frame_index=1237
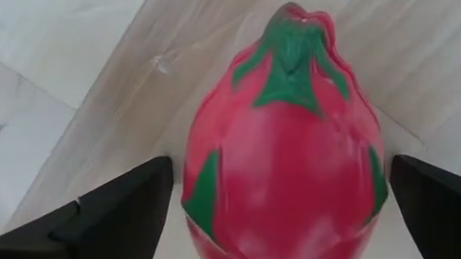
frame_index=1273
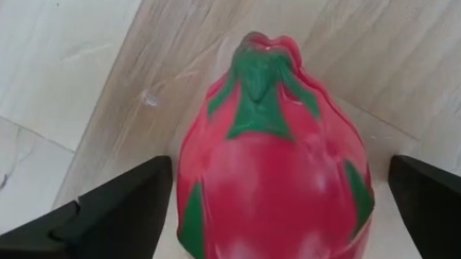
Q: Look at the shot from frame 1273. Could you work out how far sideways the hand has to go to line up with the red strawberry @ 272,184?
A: Left by 6 mm
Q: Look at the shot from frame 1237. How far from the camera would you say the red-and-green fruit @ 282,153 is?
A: About 61 mm
